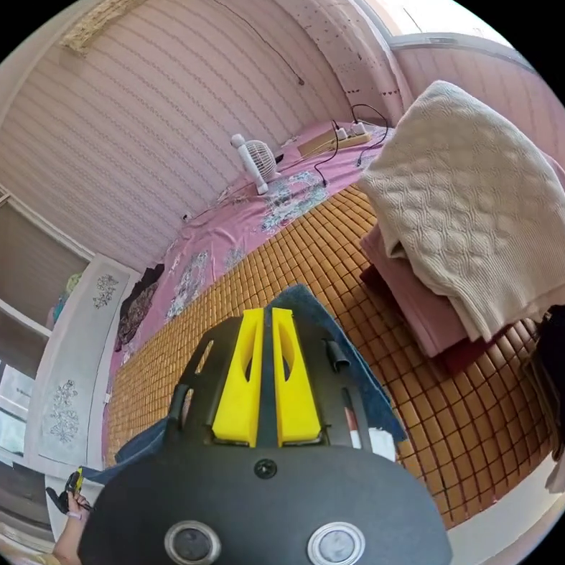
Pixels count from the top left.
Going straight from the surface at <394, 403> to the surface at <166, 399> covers 62.1 centimeters.
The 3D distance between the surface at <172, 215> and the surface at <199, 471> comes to 178.3 centimeters.
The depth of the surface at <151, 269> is 131.9 centimeters.
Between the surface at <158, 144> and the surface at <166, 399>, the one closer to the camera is the surface at <166, 399>.
